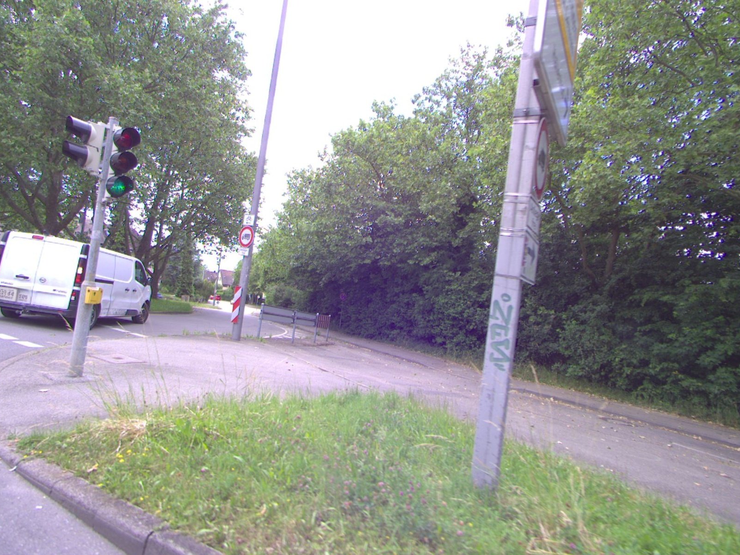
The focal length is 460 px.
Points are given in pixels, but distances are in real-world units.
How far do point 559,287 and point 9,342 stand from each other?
16.0m

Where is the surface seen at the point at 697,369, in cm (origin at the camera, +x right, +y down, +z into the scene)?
(921, 249, 1284)

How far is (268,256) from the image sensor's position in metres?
55.6

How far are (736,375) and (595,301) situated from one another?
15.0 ft

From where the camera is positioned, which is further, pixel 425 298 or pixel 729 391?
pixel 425 298

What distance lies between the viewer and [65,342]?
874 centimetres

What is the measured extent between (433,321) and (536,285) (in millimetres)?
17970

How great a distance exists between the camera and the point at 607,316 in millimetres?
15291

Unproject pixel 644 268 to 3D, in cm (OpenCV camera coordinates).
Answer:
(893, -29, 1491)

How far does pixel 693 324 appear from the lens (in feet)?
40.5

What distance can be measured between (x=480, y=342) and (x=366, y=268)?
8618mm

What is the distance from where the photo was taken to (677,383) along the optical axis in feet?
41.5

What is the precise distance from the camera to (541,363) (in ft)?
59.1

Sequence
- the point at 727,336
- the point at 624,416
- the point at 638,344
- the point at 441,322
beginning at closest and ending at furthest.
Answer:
the point at 624,416
the point at 727,336
the point at 638,344
the point at 441,322

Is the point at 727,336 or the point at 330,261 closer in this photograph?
the point at 727,336

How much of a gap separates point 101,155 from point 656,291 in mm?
15351

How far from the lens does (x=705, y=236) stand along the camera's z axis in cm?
1487

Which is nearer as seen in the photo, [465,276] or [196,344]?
[196,344]

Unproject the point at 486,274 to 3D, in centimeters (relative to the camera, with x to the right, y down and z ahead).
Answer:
(537, -13, 2105)

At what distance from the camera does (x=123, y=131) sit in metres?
5.62

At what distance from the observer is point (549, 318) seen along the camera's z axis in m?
16.3

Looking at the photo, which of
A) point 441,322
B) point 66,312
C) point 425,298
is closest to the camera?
point 66,312

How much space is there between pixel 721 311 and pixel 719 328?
0.63m
